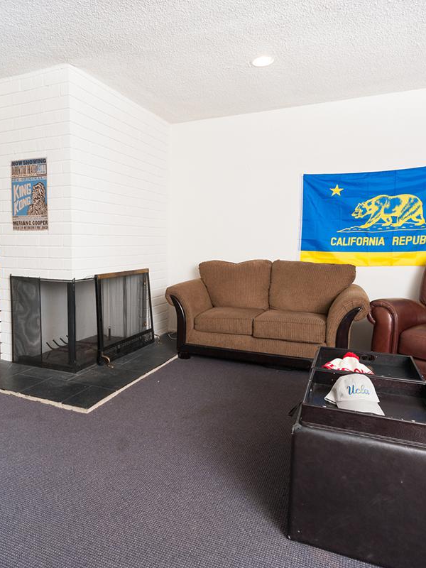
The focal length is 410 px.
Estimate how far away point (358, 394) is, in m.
1.441
